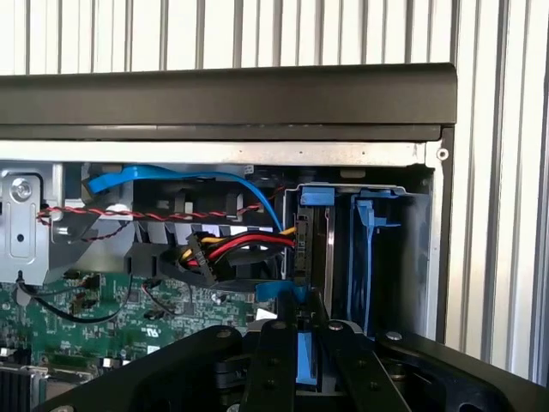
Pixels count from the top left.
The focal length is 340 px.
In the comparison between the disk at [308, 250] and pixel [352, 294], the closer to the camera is the disk at [308, 250].
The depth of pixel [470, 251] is 31 centimetres.
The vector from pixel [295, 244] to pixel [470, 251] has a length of 23 centimetres.
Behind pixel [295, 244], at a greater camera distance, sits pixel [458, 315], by 15 centimetres.
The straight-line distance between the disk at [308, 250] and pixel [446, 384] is 10 centimetres.
